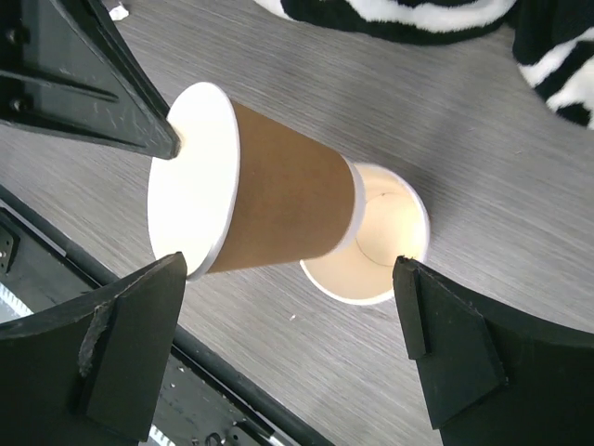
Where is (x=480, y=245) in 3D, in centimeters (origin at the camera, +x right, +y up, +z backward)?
(15.1, -1.9, -30.0)

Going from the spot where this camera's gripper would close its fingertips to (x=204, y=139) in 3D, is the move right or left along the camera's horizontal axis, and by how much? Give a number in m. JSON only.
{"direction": "left", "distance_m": 0.040}

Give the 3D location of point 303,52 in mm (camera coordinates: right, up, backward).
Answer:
(4, 158, -337)

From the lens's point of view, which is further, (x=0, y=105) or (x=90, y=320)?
(x=0, y=105)

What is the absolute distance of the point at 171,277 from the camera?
0.130 meters

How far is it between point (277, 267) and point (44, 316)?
29.4cm

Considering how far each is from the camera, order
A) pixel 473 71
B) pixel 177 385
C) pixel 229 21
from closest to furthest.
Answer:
1. pixel 473 71
2. pixel 229 21
3. pixel 177 385

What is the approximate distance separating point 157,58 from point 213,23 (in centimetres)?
7.9

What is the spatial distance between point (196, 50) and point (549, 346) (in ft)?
1.332

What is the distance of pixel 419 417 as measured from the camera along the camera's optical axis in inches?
13.25

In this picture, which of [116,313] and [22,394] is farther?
[116,313]

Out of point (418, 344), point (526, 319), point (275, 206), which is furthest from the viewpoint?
point (275, 206)

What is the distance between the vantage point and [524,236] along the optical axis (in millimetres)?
287

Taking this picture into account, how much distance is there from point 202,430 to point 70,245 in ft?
1.000

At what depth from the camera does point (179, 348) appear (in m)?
0.453

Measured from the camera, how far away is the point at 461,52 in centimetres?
28.8

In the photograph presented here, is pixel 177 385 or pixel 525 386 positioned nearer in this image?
pixel 525 386

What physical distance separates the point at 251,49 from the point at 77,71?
22.1 centimetres

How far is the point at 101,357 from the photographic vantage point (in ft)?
0.276

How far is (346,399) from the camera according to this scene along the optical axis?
36.2 centimetres

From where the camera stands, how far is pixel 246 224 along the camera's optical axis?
0.142 metres

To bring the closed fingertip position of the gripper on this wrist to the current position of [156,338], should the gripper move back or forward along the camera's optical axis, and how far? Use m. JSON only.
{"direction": "back", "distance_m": 0.033}

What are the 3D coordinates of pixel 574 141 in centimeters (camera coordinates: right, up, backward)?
(20.6, 6.0, -26.7)

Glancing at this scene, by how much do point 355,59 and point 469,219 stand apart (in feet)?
0.559

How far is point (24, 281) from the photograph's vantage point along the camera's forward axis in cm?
53.2

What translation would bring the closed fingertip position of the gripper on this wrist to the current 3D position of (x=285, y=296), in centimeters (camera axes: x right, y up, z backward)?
(-1.1, -5.8, -22.5)

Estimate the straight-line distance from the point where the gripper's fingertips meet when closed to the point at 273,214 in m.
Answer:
0.023
